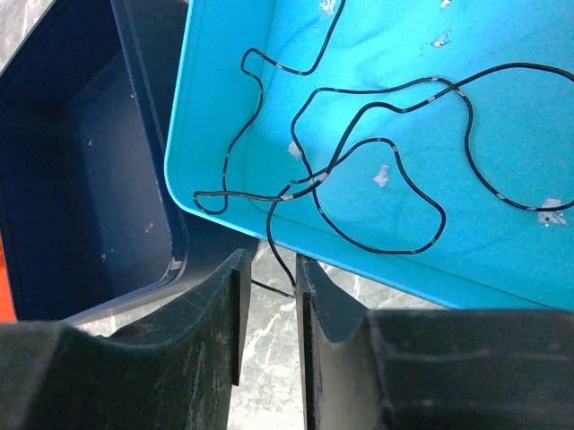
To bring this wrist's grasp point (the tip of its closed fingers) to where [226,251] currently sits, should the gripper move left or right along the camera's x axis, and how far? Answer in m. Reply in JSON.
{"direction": "left", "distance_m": 0.026}

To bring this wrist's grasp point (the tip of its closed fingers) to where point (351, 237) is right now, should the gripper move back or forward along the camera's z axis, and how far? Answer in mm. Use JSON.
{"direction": "forward", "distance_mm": 37}

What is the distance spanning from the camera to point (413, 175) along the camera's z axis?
0.170 m

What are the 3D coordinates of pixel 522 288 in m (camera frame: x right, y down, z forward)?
(0.090, 0.028, 0.148)

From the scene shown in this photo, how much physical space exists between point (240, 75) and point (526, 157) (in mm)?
136

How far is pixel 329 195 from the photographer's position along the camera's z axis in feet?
0.634

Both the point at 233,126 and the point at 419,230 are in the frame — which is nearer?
the point at 419,230

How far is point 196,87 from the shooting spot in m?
0.177

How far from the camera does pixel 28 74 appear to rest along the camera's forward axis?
0.914ft

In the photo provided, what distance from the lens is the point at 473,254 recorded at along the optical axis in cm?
15.8

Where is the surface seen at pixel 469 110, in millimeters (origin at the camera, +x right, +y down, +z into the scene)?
(74, -43, 157)

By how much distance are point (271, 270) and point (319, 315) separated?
0.442ft

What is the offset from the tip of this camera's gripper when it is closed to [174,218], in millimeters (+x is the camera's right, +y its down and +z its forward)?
(-46, -17, 28)

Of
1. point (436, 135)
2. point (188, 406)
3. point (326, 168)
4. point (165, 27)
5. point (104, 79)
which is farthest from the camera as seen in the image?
point (104, 79)

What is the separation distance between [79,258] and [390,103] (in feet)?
0.890

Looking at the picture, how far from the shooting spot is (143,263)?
0.913ft

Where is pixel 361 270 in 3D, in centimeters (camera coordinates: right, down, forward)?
(2.4, 1.8, 12.7)

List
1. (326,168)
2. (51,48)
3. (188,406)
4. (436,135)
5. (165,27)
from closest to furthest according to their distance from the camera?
1. (188,406)
2. (436,135)
3. (326,168)
4. (165,27)
5. (51,48)

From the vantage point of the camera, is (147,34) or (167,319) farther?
(147,34)

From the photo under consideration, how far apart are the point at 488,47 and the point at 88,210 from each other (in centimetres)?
29.9

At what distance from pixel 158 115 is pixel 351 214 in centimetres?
10.5

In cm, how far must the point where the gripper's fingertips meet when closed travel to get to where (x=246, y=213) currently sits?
3.7

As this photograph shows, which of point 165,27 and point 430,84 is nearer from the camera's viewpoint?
point 430,84

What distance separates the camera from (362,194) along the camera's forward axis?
0.184 meters

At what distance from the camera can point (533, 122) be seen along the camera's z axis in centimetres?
14.5

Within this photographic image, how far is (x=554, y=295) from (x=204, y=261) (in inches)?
5.79

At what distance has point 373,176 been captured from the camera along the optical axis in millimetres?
180
